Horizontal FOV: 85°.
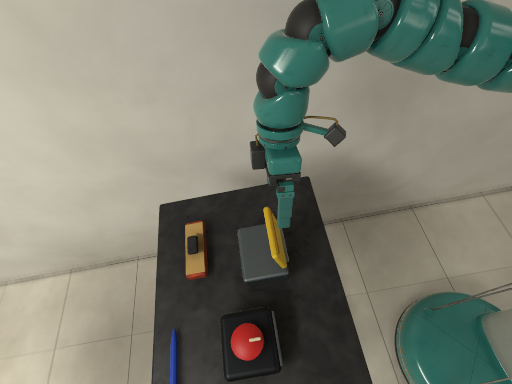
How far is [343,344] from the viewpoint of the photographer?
0.622 metres

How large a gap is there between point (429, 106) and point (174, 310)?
1126mm

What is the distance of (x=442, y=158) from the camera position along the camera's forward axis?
1.387m

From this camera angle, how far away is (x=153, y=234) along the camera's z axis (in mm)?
1616

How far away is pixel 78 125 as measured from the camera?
0.905 meters

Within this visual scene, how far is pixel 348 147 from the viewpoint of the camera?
120.5 cm

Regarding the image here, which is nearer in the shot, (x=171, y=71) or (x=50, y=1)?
(x=50, y=1)

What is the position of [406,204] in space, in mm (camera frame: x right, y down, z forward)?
(954, 79, 1778)

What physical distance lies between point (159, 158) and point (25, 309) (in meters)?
1.523

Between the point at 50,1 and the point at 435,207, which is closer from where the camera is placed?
the point at 50,1

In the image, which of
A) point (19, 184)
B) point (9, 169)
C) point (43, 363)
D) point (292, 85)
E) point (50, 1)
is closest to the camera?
point (292, 85)

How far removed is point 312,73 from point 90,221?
4.662 ft

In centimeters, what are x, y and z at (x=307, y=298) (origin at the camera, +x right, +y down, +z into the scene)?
(12.5, 25.9, 68.1)

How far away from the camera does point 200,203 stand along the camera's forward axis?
86.2 cm

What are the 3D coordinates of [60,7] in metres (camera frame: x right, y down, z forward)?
(-0.439, -0.414, 0.630)

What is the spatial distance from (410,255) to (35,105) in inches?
73.07

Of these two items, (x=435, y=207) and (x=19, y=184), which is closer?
(x=19, y=184)

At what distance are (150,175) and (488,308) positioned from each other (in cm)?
161.7

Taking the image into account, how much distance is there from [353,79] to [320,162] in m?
0.425

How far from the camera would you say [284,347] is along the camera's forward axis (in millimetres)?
633

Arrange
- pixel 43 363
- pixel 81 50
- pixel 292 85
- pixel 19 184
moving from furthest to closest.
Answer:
pixel 43 363 > pixel 19 184 > pixel 81 50 > pixel 292 85

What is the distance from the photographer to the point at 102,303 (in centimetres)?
171.1

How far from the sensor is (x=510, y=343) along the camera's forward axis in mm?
1069
